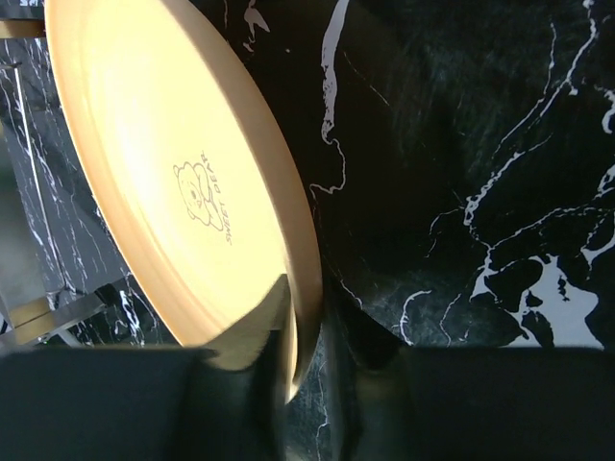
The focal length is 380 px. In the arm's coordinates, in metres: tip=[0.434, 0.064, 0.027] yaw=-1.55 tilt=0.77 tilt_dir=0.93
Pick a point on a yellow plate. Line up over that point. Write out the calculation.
Yellow plate: pixel (186, 160)
Where the gripper would land: (334, 263)
Error right in the picture: about -0.080 m
Error up in the picture: about 0.037 m
Picture right, in the arm's axes = (cos(yaw), sin(yaw)) = (cos(-1.55), sin(-1.55)) = (0.021, -1.000)
Picture up, in the arm's axes = (-sin(yaw), cos(yaw)) = (1.000, 0.021)
Move = error right * picture right + error up * picture up = -0.080 * (0.021, -1.000) + 0.037 * (1.000, 0.021) = (0.035, 0.081) m
New position = tip + move = (0.434, 0.064) + (0.035, 0.081) = (0.469, 0.145) m
Length of the move = sqrt(0.035^2 + 0.081^2) = 0.088 m
Lined up to begin with (within 0.02 m)? 0.088 >= 0.02, so no
